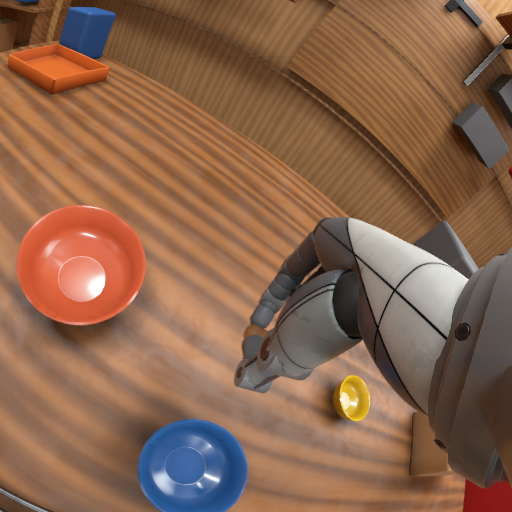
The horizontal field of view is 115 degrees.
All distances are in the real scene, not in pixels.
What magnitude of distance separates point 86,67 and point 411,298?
908mm

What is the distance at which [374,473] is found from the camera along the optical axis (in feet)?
1.00

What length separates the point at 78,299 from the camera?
24.3 centimetres

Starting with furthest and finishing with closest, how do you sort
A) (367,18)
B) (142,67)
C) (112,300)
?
(142,67) → (367,18) → (112,300)

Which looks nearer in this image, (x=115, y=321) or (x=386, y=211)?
(x=115, y=321)

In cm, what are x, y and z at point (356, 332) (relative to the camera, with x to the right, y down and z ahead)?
(3.5, 2.6, 8.1)

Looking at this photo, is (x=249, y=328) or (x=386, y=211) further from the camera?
(x=386, y=211)

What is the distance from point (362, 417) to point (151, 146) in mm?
641

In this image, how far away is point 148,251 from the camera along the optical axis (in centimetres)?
34.1

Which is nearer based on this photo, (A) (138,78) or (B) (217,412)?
(B) (217,412)

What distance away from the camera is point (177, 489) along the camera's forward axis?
0.585 ft

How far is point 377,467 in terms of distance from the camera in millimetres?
316

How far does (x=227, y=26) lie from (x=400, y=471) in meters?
1.89

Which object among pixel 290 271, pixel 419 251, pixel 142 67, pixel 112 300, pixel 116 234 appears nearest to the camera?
pixel 419 251

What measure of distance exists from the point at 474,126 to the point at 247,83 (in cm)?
124.4

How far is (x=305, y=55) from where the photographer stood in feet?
3.31

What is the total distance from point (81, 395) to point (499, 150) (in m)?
1.74

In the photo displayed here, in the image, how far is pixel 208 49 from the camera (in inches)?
43.92

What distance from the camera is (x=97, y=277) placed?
0.890 ft

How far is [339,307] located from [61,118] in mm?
604

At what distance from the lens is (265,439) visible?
0.27 m

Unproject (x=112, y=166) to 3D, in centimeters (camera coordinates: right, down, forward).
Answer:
(-25.5, -15.9, 38.4)

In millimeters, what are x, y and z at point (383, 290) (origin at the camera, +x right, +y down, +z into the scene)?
(36, 10, 66)
